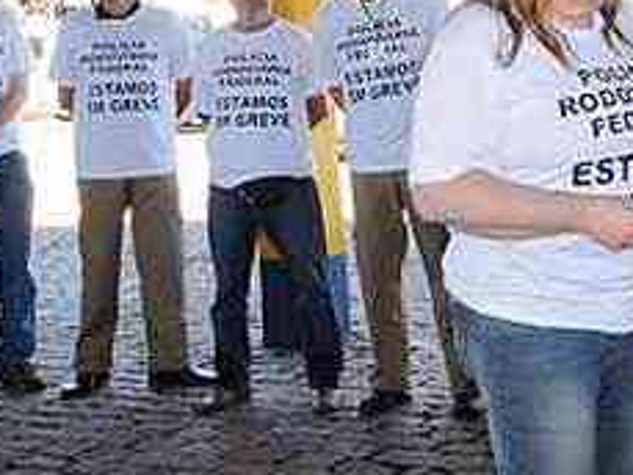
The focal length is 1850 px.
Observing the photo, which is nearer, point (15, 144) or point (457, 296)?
point (457, 296)

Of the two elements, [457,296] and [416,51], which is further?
[416,51]

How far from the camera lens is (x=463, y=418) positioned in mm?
6698

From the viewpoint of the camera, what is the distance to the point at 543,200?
320cm

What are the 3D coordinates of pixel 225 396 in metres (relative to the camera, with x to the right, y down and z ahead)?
(-0.35, 0.62, 7.24)

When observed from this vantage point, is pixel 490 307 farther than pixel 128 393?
No

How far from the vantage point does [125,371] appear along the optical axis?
8.13 m

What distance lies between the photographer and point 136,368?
8175mm

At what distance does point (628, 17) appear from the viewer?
356cm

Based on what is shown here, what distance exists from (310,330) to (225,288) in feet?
1.37

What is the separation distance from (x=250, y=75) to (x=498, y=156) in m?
3.96

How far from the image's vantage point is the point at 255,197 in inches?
278

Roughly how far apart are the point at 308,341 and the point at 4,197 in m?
1.51

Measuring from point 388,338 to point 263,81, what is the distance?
1102 millimetres

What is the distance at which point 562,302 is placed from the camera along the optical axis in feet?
10.8

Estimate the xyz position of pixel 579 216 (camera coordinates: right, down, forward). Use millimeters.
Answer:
(454, -36, 3179)

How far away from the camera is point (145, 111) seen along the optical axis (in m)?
7.46

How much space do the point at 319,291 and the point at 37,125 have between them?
774 inches

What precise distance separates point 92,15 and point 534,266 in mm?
4616

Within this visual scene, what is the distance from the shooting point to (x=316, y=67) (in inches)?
282

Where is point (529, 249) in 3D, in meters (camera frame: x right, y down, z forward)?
(0.38, 0.02, 3.28)
